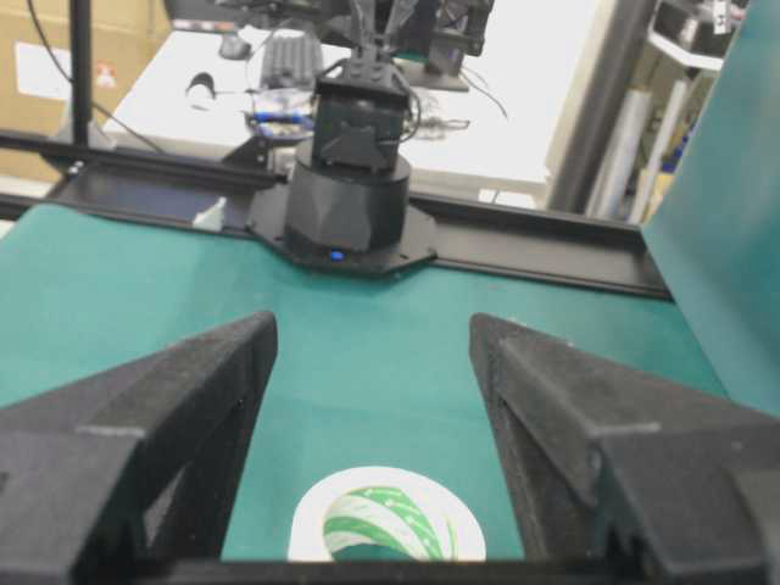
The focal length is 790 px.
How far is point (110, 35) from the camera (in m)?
2.391
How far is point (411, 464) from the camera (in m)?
0.547
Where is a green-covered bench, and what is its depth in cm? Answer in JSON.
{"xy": [367, 354], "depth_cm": 65.5}
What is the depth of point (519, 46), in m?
2.479
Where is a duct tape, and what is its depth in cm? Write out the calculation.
Position in the image: (386, 517)
Edges: (294, 514), (473, 514)
Size in the image = 473 - 294 = 179 px
True size ≈ 9.8 cm
Depth = focal length × true size / size in the image = 790 × 9.8 / 179 = 43.3 cm
